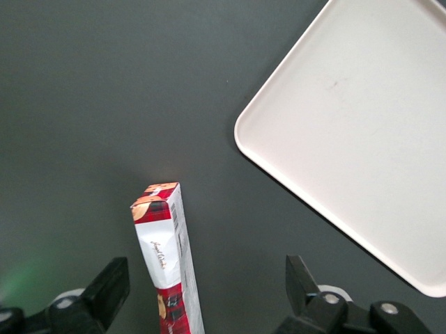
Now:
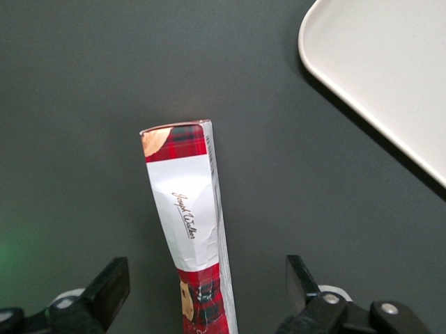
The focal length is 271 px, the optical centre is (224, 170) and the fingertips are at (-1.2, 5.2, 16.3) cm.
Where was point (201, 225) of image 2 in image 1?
[169, 260]
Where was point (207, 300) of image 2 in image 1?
[173, 306]
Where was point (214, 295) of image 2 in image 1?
[178, 302]
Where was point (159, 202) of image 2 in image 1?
[143, 247]
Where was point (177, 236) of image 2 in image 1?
[154, 268]
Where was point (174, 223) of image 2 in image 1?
[152, 260]
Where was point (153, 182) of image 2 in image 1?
[139, 235]
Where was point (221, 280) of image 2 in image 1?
[185, 292]
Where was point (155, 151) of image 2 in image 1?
[140, 217]
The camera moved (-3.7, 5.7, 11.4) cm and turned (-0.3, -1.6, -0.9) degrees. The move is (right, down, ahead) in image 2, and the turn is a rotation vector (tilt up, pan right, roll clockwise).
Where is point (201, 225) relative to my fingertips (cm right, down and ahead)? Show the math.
In image 1: (169, 260)
Lens distortion: small
Corrected for the turn = (169, 260) rotated by (0.3, 1.6, 0.9) degrees = (176, 257)
Disparity in y = 257 - 225 = 32 px
Pixels from centre = 257 - 170 = 87 px
Depth = (focal length * move down - pixels from centre * move ahead) / disparity = (271 * 5.7 - 87 * 11.4) / 32 = (1544.7 - 991.8) / 32 = 552.9 / 32 = 17.3 cm
Right of the camera = (x - centre x) * depth / focal length = (201 - 224) * 17.3 / 271 = -1.5 cm
Down from the camera = (y - centre y) * depth / focal length = (225 - 170) * 17.3 / 271 = 3.5 cm
From the fingertips = (right, down, depth) - fingertips = (-1.5, 3.5, 17.3) - (-1.2, 5.2, 16.3) = (-0.3, -1.7, 1.0) cm
Would the fingertips close on that exact spot? maybe
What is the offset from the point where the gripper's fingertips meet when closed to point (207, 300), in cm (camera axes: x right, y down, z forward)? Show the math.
In image 1: (173, 306)
Lens distortion: small
Corrected for the turn = (173, 306) rotated by (0.3, 1.6, 0.9) degrees = (179, 303)
Disparity in x = 179 - 207 = -28 px
Pixels from centre = 179 - 224 = -45 px
Depth = (focal length * move right - pixels from centre * move ahead) / disparity = (271 * (-3.7) - (-45) * 11.4) / (-28) = (-1002.7 - (-513)) / (-28) = -489.7 / (-28) = 17.5 cm
Right of the camera = (x - centre x) * depth / focal length = (207 - 224) * 17.5 / 271 = -1.1 cm
Down from the camera = (y - centre y) * depth / focal length = (300 - 170) * 17.5 / 271 = 8.4 cm
From the fingertips = (right, down, depth) - fingertips = (-1.1, 8.4, 17.5) - (-1.2, 5.2, 16.3) = (0.1, 3.2, 1.2) cm
Would the fingertips close on that exact spot? no
